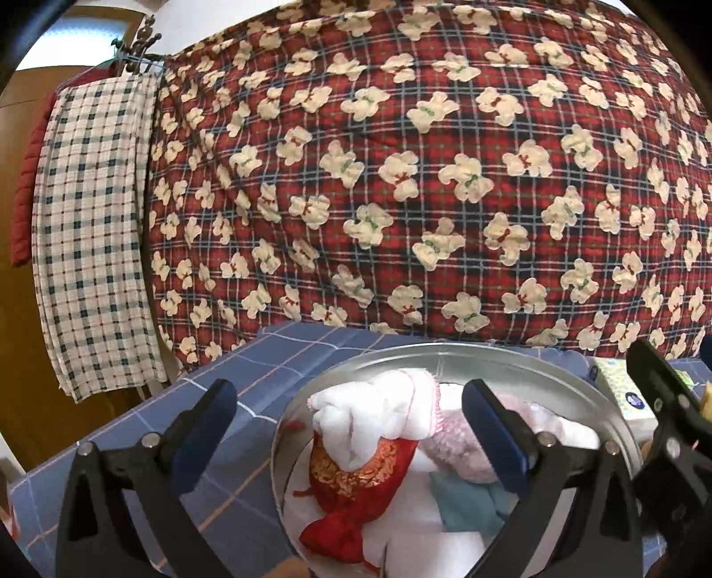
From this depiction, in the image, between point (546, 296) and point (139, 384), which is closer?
point (546, 296)

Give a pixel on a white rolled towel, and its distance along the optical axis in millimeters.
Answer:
(374, 414), 152 millimeters

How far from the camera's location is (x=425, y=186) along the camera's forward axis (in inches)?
13.84

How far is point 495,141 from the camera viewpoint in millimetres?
292

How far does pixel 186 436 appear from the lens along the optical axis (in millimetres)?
68

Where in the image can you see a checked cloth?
(94, 231)

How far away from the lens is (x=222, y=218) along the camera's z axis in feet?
1.843

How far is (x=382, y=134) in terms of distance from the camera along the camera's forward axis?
34.9 cm

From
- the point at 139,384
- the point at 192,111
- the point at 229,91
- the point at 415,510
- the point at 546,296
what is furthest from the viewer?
the point at 139,384

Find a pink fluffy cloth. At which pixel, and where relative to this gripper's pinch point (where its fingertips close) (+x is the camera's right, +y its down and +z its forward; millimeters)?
(459, 449), offset (76, 65, 26)

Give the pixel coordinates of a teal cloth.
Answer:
(467, 503)

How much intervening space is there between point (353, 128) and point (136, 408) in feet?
1.629

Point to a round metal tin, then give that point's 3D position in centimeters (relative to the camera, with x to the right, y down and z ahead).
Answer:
(445,356), at (10.7, 5.7, 28.0)

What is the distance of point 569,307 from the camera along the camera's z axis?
32.5 centimetres

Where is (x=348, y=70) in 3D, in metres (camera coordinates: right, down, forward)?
(0.001, -0.412, 0.346)

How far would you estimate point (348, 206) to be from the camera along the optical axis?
406mm

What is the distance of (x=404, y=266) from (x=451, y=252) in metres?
0.076

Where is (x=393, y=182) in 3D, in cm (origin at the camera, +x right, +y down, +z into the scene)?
(6.6, -17.8, 36.7)

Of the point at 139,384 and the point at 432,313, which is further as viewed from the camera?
the point at 139,384

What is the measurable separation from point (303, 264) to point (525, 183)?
40.1 centimetres

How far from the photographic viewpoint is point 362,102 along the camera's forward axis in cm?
34.6

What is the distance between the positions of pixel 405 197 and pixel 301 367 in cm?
28.2
